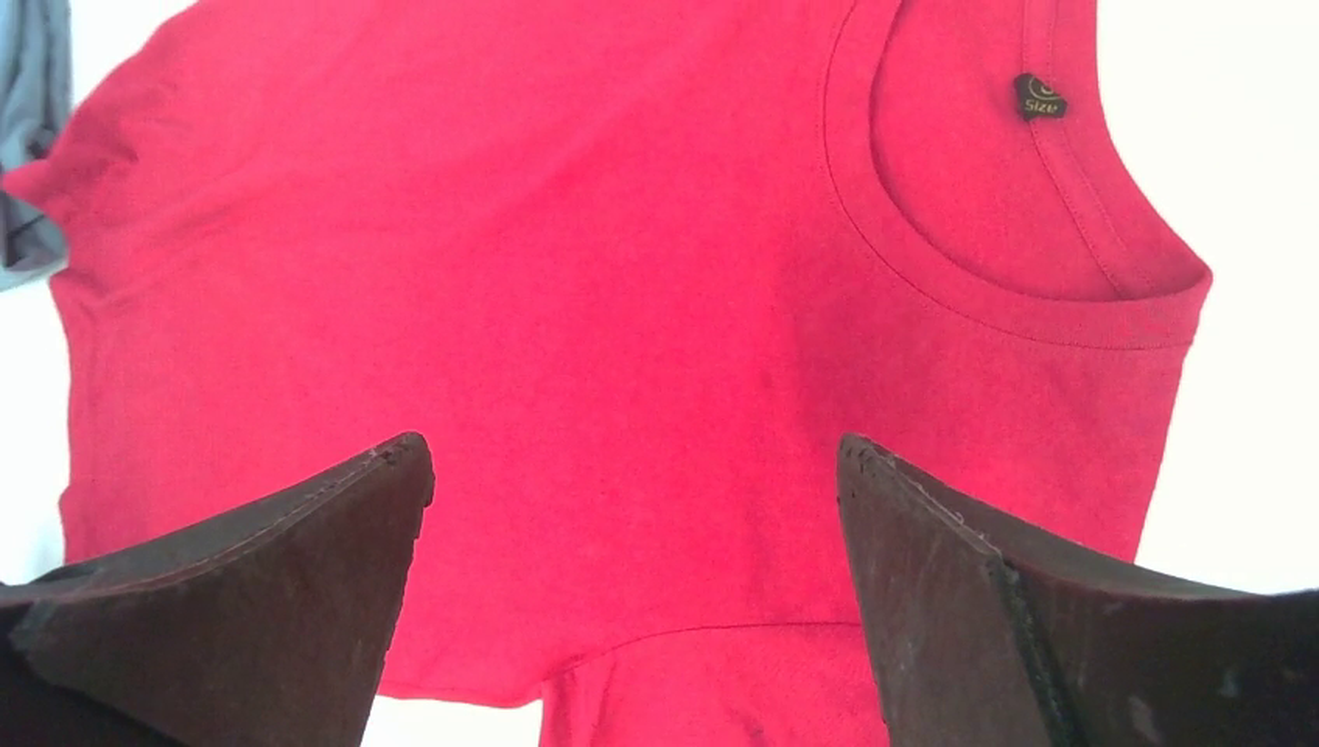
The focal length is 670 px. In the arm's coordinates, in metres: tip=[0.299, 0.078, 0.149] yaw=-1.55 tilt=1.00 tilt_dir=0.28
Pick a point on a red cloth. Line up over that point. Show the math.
Red cloth: at (512, 280)
Spot straight below the gripper: (765, 434)
Gap right in the image ~ -0.123 m
Gap up in the image ~ 0.075 m
Image right, in the arm's axes = (cos(yaw), sin(yaw)) = (cos(-1.55), sin(-1.55)) = (0.021, -1.000)
Image up, in the arm's axes = (-sin(yaw), cos(yaw)) = (1.000, 0.021)
Move = gap right * image right + gap up * image up = -0.123 * (0.021, -1.000) + 0.075 * (1.000, 0.021) = (0.072, 0.125) m
New position = tip + move = (0.299, 0.078) + (0.072, 0.125) = (0.371, 0.203) m
Distance to move = sqrt(0.072**2 + 0.125**2) = 0.144 m
Lined up before the move (within 0.02 m)? 0.144 >= 0.02, so no
